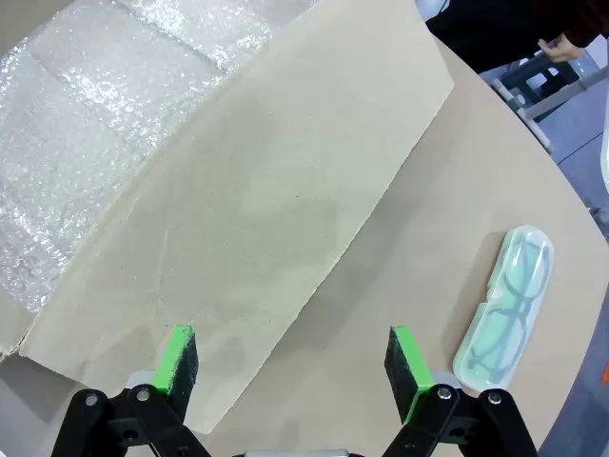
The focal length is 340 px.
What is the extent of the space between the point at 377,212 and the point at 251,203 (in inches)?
4.76

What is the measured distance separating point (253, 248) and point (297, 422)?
0.147 metres

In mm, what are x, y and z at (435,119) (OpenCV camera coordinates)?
(117, -104, 284)

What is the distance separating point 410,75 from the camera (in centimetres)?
22.1

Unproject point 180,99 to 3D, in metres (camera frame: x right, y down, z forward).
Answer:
(-0.091, -0.099, 0.227)

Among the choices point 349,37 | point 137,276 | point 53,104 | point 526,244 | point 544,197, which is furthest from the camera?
point 544,197

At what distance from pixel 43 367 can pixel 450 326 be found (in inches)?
13.20

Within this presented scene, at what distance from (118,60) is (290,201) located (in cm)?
19.0

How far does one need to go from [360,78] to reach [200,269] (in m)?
0.144

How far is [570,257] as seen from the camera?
309mm

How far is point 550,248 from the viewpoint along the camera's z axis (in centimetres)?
29.2

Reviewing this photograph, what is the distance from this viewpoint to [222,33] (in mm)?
236

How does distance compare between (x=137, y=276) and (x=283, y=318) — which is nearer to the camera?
(x=137, y=276)

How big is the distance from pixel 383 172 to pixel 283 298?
0.349ft

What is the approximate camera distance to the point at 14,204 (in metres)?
0.189

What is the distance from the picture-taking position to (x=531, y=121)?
4.560 ft

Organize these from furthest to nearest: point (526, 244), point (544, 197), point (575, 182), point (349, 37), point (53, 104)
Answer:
point (575, 182) → point (544, 197) → point (526, 244) → point (53, 104) → point (349, 37)

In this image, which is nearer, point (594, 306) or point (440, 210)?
point (440, 210)

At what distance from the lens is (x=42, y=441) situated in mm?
188

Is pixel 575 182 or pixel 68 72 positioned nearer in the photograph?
pixel 68 72

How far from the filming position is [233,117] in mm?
154

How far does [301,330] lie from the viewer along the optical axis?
242 millimetres

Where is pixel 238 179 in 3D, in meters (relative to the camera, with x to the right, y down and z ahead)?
(-0.033, -0.027, 0.164)
